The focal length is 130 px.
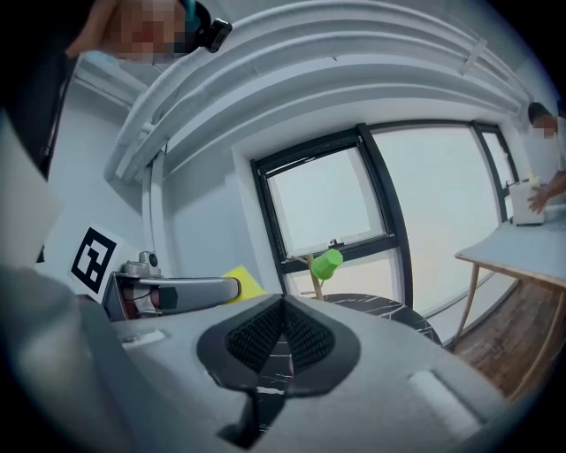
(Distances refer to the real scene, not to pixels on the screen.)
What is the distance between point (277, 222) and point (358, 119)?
1.006 meters

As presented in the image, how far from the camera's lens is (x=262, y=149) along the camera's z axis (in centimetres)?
91.6

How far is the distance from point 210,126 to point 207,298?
1148 mm

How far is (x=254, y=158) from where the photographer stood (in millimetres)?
1016

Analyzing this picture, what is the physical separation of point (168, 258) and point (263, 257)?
26.64 inches

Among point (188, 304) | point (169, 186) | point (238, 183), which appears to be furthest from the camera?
point (169, 186)

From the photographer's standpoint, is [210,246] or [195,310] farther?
[210,246]

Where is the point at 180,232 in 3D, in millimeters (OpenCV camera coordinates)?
(-830, 32, 921)

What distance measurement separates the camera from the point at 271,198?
1.047 metres

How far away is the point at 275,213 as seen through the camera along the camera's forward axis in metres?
1.039

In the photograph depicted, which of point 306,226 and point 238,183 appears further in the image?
point 306,226

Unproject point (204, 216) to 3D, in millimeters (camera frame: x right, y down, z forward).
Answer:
(-546, -83, 842)

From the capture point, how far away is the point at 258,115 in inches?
29.37

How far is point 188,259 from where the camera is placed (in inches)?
35.37

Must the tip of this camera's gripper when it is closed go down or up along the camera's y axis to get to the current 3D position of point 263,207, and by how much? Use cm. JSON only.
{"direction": "up", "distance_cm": 21.0}

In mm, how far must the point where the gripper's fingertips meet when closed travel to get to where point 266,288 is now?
712

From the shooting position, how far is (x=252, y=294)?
147 millimetres

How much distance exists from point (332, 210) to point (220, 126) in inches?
41.79

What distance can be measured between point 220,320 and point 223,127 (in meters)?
1.192

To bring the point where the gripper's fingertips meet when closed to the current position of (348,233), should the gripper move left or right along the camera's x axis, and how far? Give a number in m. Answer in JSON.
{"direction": "right", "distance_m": 0.496}

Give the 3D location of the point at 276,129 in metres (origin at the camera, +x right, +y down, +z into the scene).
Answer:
(-0.047, -0.635, 0.743)

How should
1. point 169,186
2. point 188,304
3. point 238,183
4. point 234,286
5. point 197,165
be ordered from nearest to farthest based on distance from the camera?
point 188,304 < point 234,286 < point 238,183 < point 197,165 < point 169,186

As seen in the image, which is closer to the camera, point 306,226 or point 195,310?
point 195,310

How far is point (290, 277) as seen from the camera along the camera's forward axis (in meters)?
1.028

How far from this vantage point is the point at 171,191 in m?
0.966

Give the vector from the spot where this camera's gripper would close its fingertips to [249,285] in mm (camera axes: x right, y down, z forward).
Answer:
(-34, 16, 46)

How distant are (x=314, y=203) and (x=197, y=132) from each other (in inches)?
41.49
